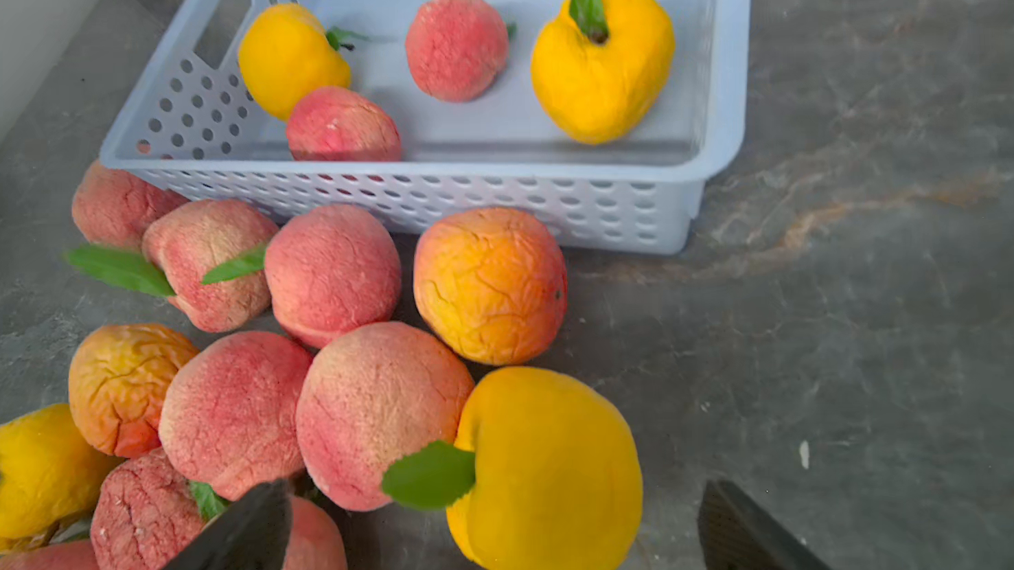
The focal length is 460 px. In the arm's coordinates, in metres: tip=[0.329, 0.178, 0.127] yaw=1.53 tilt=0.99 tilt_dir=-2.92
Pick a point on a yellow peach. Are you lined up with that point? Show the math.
Yellow peach: pixel (552, 474)
Going straight down, the gripper lands at: (560, 501)
Offset right in the picture ≈ -0.002 m
Offset up in the picture ≈ 0.007 m
Picture right, in the arm's axes = (cos(yaw), sin(yaw)) = (cos(1.53), sin(1.53)) = (0.041, 0.999)
Picture up, in the arm's axes = (-sin(yaw), cos(yaw)) = (-0.999, 0.041)
Move = offset right · picture right + offset up · picture up = -0.002 · (0.041, 0.999) + 0.007 · (-0.999, 0.041) = (-0.007, -0.002) m
New position = tip + move = (0.329, 0.178) + (-0.007, -0.002) = (0.322, 0.176) m
Length of the move = √((-0.007)² + (-0.002)²) = 0.007 m
Lined up (within 0.02 m)? 0.007 < 0.02, so yes
